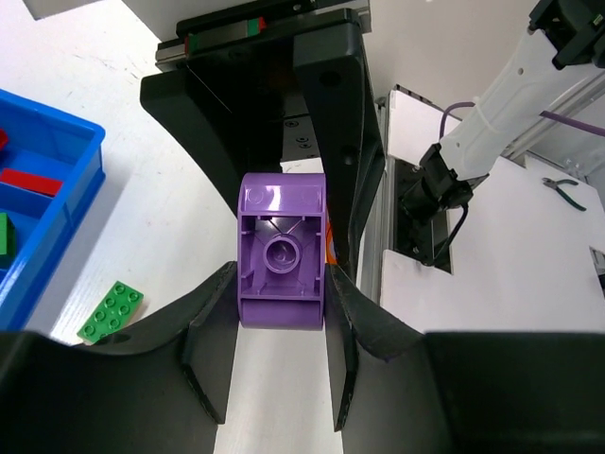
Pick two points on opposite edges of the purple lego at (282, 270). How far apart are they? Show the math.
True size ≈ 5.8 cm
Opposite edges: (282, 174), (282, 327)
Size in pixels = 327 − 174 = 153 px
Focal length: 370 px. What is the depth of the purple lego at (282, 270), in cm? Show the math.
Distance from the camera = focal length × true size ÷ size in pixels = 370 × 5.8 ÷ 153 = 14.0 cm
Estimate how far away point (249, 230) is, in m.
0.139
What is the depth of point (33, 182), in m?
0.396
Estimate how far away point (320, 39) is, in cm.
11.4
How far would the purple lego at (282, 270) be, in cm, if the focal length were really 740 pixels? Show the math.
Distance from the camera = focal length × true size ÷ size in pixels = 740 × 5.8 ÷ 153 = 28.1 cm
